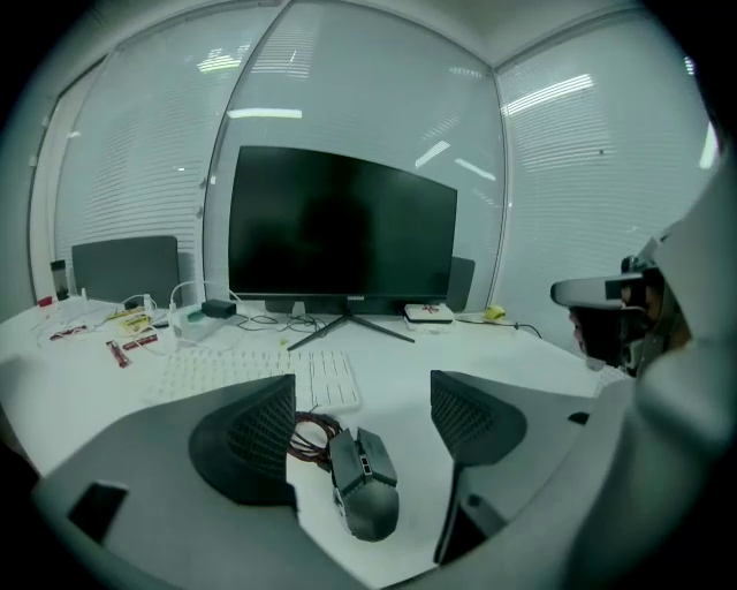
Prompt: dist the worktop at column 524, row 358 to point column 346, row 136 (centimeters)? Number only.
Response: 90.3

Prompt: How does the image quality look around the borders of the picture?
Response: The view is strongly curved like a fisheye lens, with dark corners.

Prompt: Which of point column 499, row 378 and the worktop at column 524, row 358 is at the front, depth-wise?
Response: point column 499, row 378

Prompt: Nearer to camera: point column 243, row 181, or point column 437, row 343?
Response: point column 243, row 181

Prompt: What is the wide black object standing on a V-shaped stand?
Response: It is a computer monitor with its screen dark.

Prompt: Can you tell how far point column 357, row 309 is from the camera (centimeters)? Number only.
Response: 57.2

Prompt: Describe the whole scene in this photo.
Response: A white desk stands in front of glass partitions with blinds, with a large dark monitor, a pale keyboard and various cables and small items on it. The two jaws of a gripper reach in from the bottom of the view, with a dark mouse between them. Part of another device shows at the right edge.

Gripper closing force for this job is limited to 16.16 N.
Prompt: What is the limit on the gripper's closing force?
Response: 16.16 N

